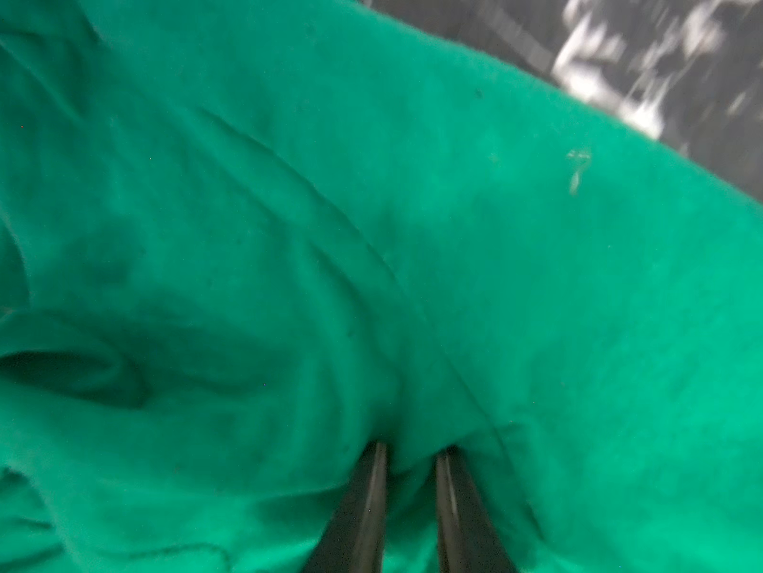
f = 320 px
Prompt: How far is the green cloth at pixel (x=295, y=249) from my fingertips?
Response: My estimate: 6.8 centimetres.

